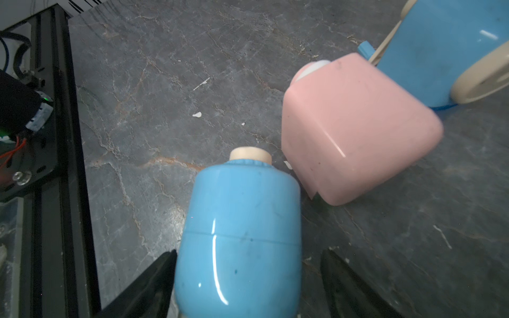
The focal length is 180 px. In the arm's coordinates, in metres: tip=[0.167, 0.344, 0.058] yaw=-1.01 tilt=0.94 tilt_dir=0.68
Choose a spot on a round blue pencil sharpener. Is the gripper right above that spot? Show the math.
Round blue pencil sharpener: at (239, 220)
Where the gripper would land: (250, 259)
Gap right in the picture ≈ 0.001 m
Gap up in the picture ≈ 0.013 m
Picture right, in the arm's axes = (cos(yaw), sin(yaw)) = (cos(-1.01), sin(-1.01)) = (0.532, -0.847)
Picture up, in the arm's axes = (-sin(yaw), cos(yaw)) = (0.847, 0.532)
Move = gap right × picture right + gap up × picture up = 0.001 × (0.532, -0.847) + 0.013 × (0.847, 0.532) = (0.012, 0.006) m
New position = tip + move = (0.167, 0.344) + (0.012, 0.006) = (0.179, 0.350) m
Length of the move = √(0.012² + 0.006²) = 0.013 m
Lined up (within 0.02 m)? 0.013 < 0.02, so yes
